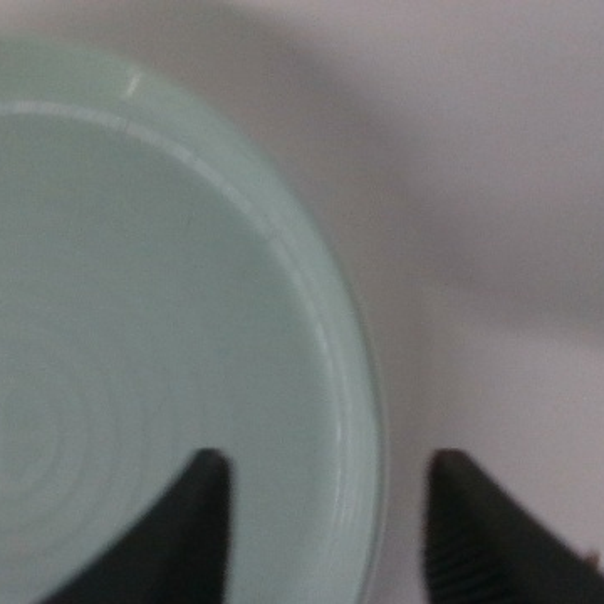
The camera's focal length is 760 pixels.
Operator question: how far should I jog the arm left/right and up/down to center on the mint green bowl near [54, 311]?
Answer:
About 6.0 cm left and 0.9 cm up.
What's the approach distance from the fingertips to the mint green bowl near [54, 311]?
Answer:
6.5 cm.
